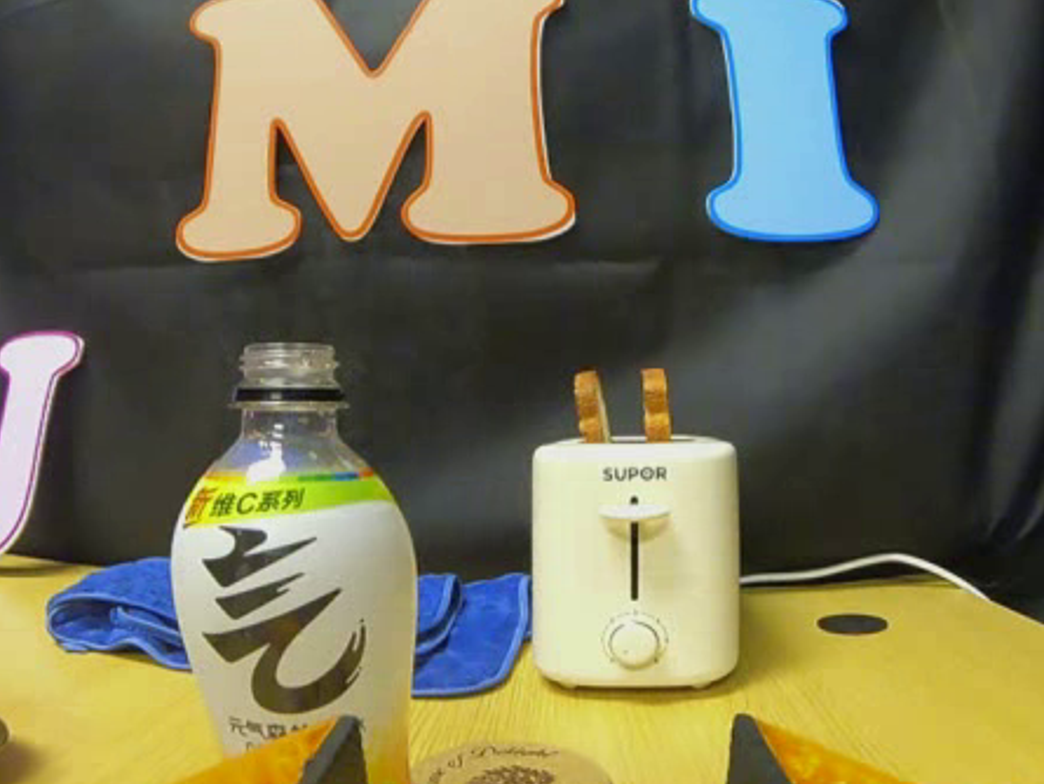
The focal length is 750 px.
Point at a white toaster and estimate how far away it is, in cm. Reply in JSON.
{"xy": [627, 496], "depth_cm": 46.7}
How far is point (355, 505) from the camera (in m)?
0.180
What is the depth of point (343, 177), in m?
0.736
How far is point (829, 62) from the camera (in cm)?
77.5
